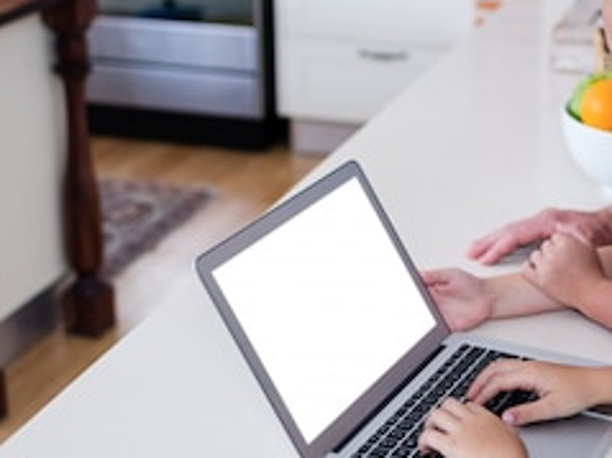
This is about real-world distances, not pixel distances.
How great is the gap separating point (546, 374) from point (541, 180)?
0.72m

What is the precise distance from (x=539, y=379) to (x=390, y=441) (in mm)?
158

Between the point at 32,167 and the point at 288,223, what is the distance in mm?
2150

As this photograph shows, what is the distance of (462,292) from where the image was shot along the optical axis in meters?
1.63

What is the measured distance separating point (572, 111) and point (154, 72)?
3.13 m

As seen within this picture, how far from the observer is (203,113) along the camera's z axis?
499 centimetres

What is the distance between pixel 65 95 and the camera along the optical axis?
3.57m

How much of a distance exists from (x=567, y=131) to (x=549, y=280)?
16.0 inches

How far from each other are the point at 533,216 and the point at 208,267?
0.68 m

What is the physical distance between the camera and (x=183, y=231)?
4314mm

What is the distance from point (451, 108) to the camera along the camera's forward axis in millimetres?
2411

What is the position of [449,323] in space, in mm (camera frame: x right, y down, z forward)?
(157, 103, 1597)

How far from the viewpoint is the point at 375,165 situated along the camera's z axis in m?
2.13

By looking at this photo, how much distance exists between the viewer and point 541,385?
1399mm

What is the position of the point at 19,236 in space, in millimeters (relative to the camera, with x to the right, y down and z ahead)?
(-659, 14, 3477)

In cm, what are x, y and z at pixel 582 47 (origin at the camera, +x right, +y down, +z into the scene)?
(51, -33, 263)

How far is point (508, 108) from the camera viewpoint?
95.4 inches

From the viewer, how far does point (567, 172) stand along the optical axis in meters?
2.12
